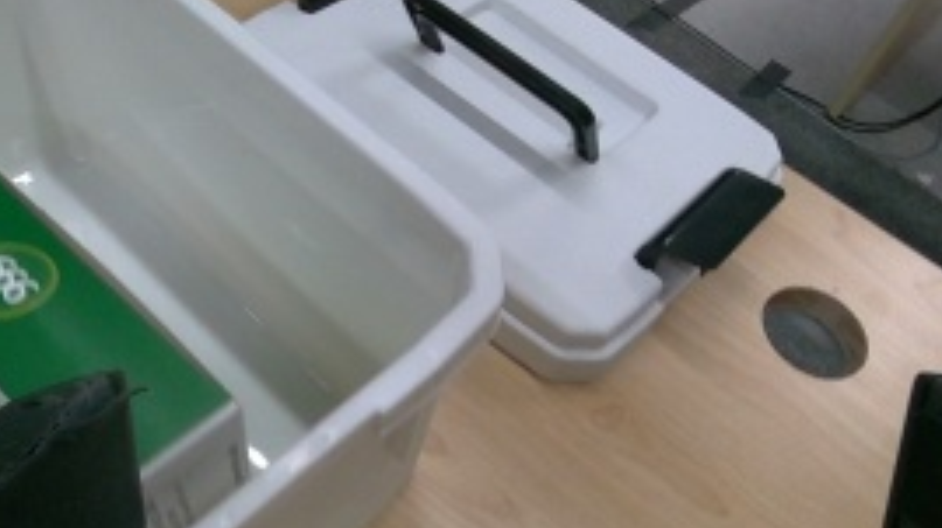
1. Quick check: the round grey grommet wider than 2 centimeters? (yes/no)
yes
